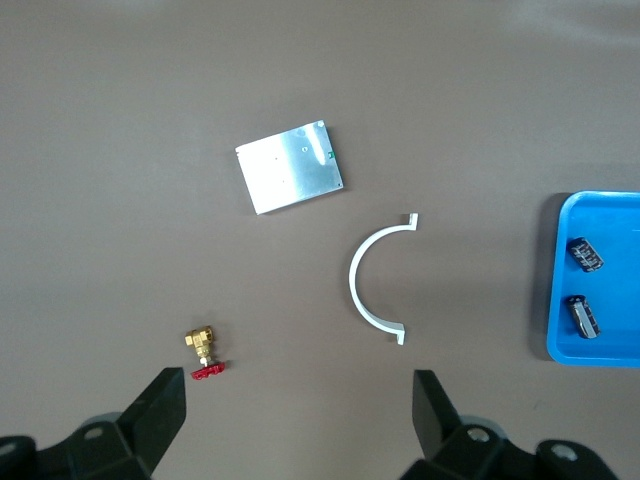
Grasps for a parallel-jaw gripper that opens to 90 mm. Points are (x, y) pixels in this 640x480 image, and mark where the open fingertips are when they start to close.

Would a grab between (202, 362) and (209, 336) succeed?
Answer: No

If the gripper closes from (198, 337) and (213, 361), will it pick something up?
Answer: No

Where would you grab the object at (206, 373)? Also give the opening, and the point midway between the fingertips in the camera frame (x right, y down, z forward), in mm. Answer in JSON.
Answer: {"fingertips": [[194, 352], [219, 347]], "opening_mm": 41, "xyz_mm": [-184, 167, 609]}

